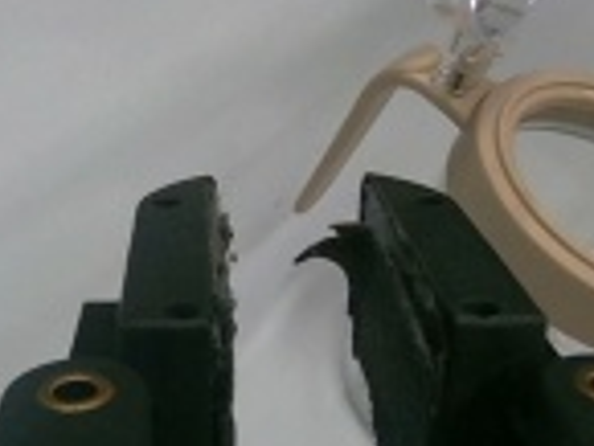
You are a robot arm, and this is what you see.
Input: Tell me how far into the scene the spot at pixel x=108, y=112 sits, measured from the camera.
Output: 30.7 centimeters
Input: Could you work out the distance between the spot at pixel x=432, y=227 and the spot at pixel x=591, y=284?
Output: 10.1 centimeters
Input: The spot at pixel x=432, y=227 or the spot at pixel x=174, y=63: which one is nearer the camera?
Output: the spot at pixel x=432, y=227
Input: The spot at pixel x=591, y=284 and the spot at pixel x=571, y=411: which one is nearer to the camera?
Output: the spot at pixel x=571, y=411
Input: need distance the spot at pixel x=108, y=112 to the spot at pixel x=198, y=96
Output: 3.7 centimeters
